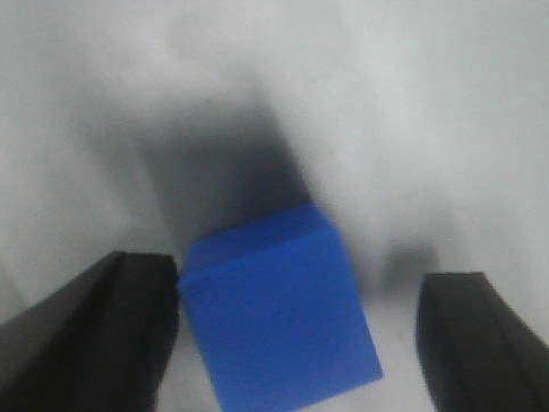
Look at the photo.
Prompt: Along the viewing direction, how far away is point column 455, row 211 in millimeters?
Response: 158 millimetres

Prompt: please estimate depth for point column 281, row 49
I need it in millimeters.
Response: 145 millimetres

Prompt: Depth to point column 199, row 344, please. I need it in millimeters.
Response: 121 millimetres

